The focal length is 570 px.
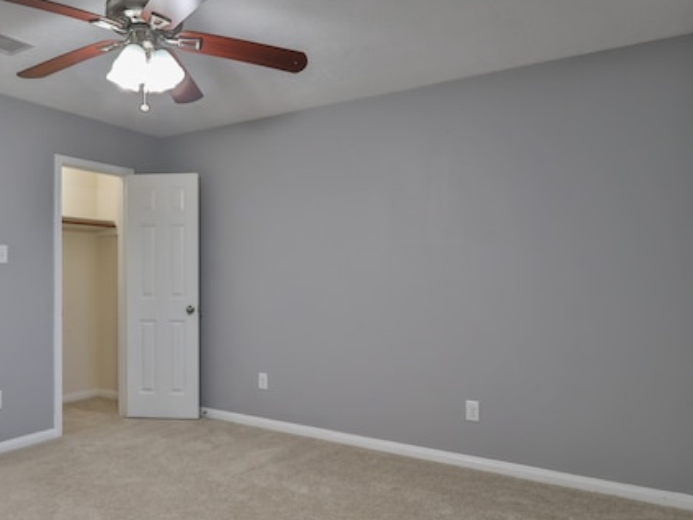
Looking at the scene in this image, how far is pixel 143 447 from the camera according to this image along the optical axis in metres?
3.63

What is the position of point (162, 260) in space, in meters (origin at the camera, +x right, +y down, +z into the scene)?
(-1.49, 0.01, 4.45)

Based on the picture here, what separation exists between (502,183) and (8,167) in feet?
10.3

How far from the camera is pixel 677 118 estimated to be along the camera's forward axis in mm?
3020

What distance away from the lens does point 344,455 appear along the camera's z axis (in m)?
3.63

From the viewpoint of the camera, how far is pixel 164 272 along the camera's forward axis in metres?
4.44

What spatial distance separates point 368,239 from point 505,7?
165 centimetres

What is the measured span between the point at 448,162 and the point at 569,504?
2.01 metres

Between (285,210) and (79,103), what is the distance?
1.61 metres

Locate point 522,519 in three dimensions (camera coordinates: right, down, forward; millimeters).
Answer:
(827, 1234, 2760)

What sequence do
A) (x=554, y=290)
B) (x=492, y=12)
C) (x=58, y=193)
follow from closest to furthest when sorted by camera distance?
1. (x=492, y=12)
2. (x=554, y=290)
3. (x=58, y=193)

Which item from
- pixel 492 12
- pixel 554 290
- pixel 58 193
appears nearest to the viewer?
pixel 492 12

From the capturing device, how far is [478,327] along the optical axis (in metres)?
3.49

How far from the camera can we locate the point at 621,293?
311 centimetres

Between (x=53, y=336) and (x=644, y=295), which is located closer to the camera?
(x=644, y=295)

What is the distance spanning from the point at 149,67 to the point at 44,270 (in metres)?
2.21

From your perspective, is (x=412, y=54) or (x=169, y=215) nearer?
(x=412, y=54)

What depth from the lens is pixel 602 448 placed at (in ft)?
10.3

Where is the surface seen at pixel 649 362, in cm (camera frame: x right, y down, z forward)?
(153, 52, 305)

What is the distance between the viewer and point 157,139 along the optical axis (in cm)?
477

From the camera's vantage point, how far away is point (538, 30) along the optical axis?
293 centimetres

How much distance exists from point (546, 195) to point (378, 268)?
44.0 inches

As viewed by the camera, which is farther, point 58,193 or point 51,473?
point 58,193
